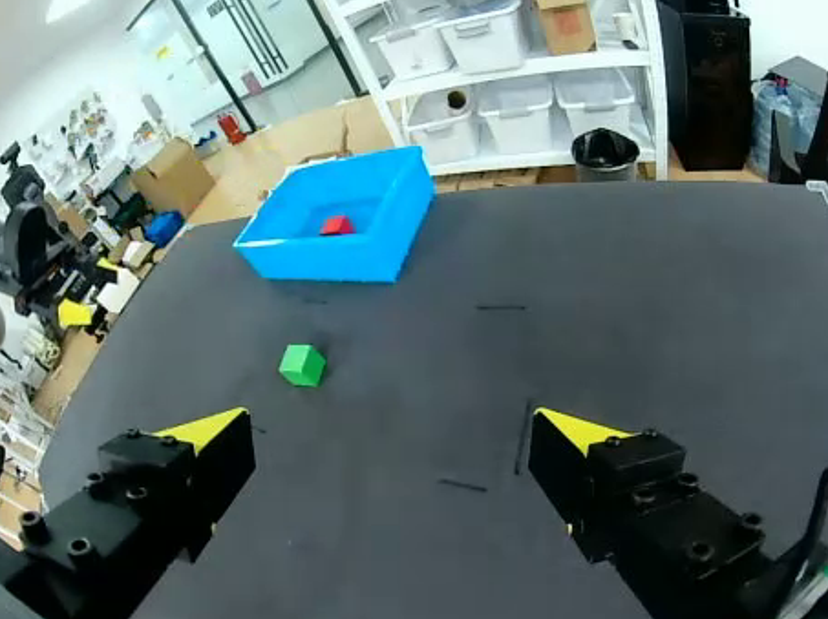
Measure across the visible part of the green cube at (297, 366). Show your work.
Real span ≈ 4.7 cm
Opposite edges: (278, 366), (326, 366)
Apparent span = 326 − 278 = 48 px
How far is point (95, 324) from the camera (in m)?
2.223
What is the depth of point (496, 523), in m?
0.219
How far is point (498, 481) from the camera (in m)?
0.239
